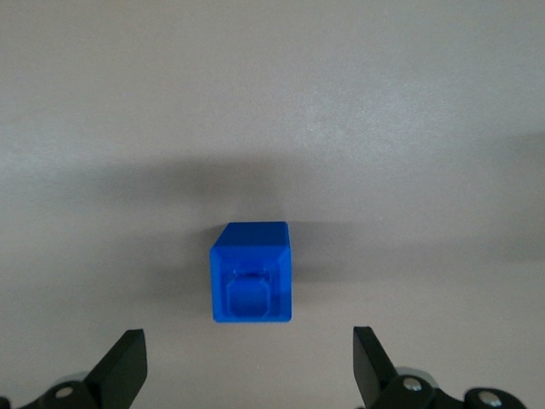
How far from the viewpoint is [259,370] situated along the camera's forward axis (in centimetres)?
27.9

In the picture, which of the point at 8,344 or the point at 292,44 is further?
the point at 8,344

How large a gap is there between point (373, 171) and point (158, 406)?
0.840 feet

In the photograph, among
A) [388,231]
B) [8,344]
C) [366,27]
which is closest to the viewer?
[366,27]

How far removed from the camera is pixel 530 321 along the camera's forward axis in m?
0.267

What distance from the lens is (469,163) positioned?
0.816 feet

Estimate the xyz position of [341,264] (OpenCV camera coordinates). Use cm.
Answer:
(5.2, 4.6, 26.4)

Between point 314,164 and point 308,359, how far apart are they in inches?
6.05

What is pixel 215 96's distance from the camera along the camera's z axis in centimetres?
24.5

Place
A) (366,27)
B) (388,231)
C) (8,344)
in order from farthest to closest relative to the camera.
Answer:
(8,344)
(388,231)
(366,27)

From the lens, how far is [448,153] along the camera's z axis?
248 millimetres

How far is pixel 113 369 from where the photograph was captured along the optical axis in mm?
113

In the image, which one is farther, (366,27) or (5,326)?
(5,326)

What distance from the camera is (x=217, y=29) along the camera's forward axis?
9.37 inches

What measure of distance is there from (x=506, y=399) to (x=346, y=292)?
0.183 m

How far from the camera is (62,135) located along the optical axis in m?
0.252

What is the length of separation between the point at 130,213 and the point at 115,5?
0.144 meters

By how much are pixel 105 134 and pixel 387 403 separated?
0.243m

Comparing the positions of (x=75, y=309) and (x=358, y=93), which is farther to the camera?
(x=75, y=309)

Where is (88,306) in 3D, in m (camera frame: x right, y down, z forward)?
(-0.144, 0.080, 0.274)

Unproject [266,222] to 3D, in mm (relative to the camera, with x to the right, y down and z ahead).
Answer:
(-4, 13, 257)

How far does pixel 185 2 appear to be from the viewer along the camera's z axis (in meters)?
0.236

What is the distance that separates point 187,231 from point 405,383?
0.197m
